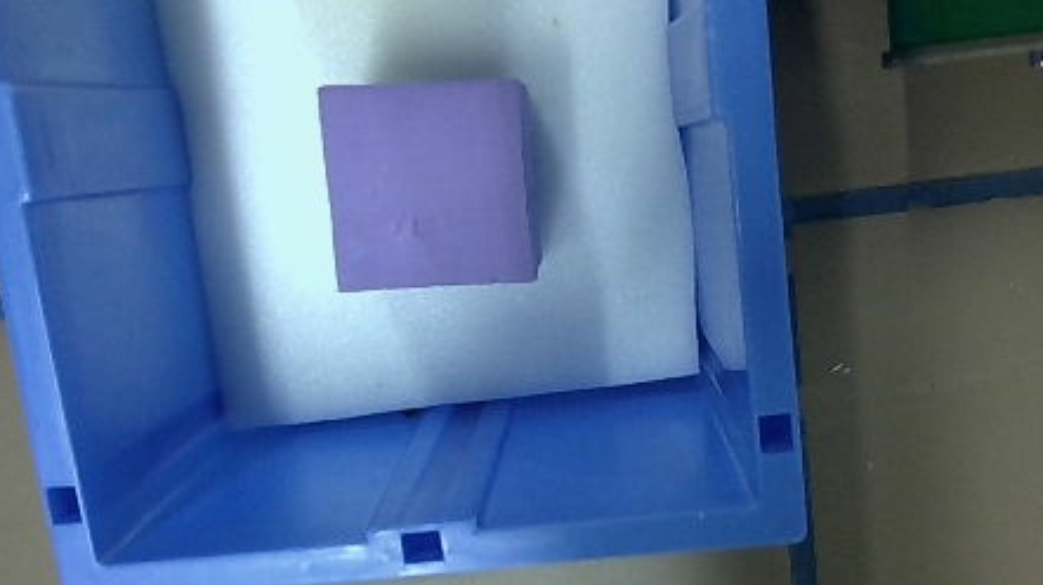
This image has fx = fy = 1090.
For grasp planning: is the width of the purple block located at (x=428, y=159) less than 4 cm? No
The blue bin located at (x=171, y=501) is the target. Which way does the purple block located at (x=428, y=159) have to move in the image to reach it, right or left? Left
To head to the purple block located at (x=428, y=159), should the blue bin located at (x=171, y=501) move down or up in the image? Up
